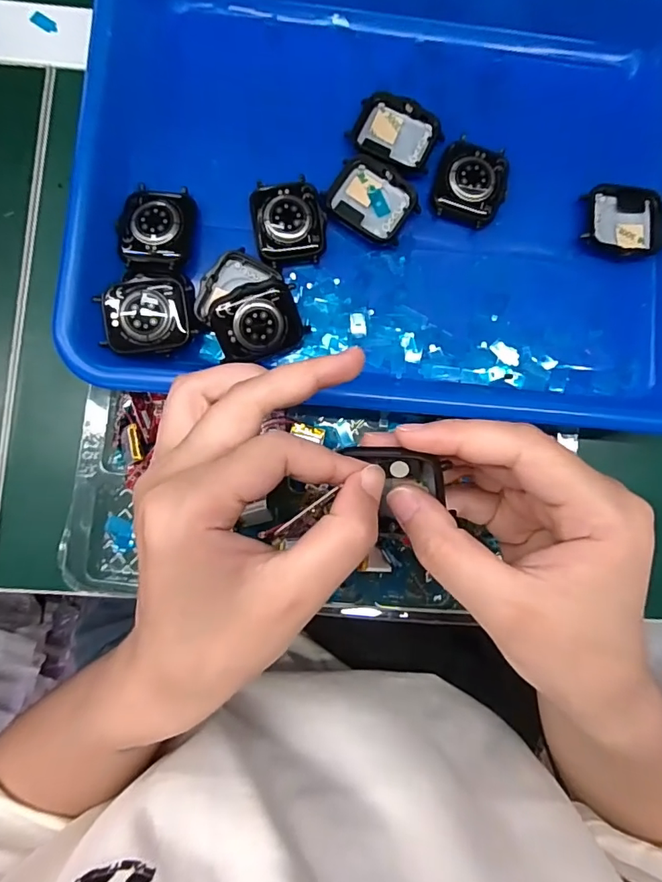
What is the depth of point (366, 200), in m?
0.261
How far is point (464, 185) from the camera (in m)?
0.263
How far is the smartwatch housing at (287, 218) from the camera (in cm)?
26.0
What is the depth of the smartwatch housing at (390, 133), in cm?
27.0
